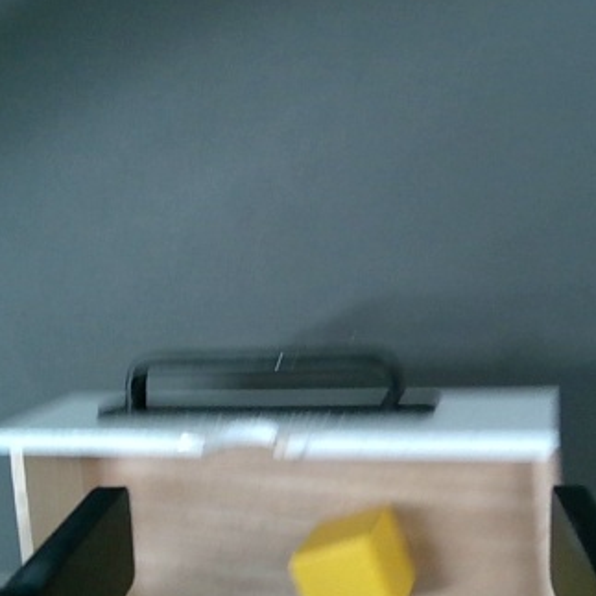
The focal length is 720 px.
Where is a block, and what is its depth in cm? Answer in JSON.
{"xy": [353, 571], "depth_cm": 37.6}
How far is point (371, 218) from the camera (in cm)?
51.7
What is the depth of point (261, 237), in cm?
53.7
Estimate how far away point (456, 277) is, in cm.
51.0
